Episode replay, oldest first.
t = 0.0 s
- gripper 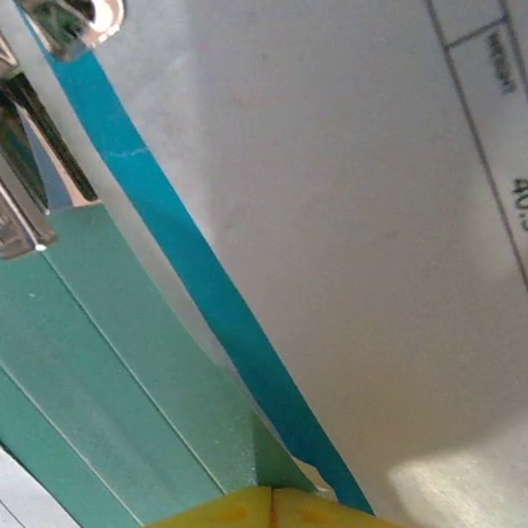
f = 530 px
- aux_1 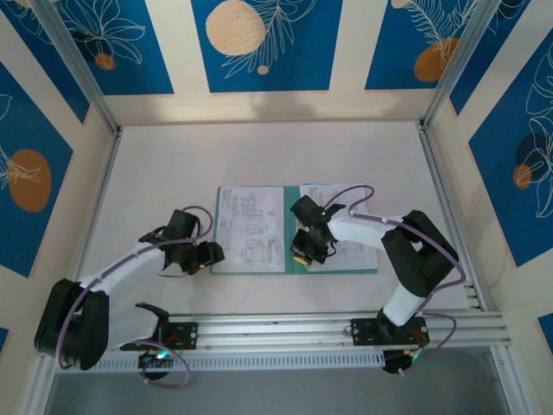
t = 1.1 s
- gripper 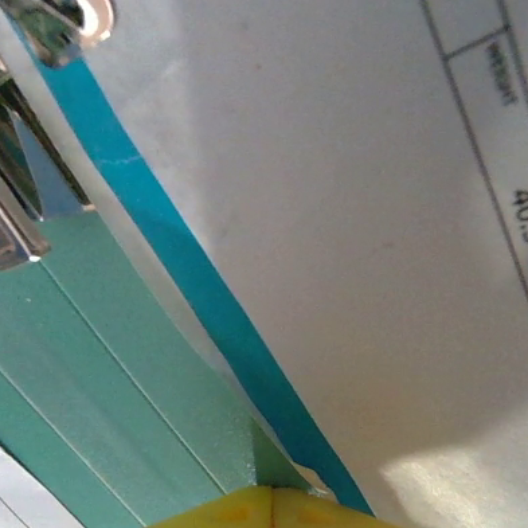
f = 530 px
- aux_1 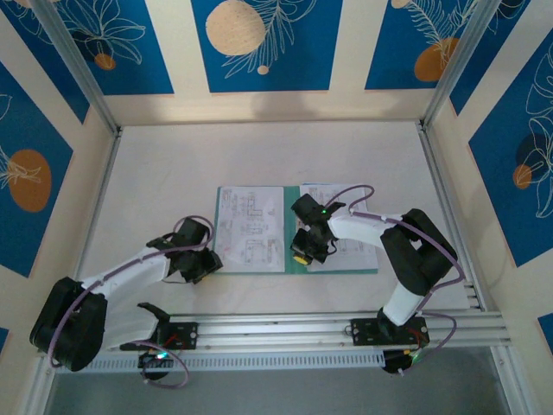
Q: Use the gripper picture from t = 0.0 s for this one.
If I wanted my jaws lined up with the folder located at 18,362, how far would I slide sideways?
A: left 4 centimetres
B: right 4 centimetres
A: A
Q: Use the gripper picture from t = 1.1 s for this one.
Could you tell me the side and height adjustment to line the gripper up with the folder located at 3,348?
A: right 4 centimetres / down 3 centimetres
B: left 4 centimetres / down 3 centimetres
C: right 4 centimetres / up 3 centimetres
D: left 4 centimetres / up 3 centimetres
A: D
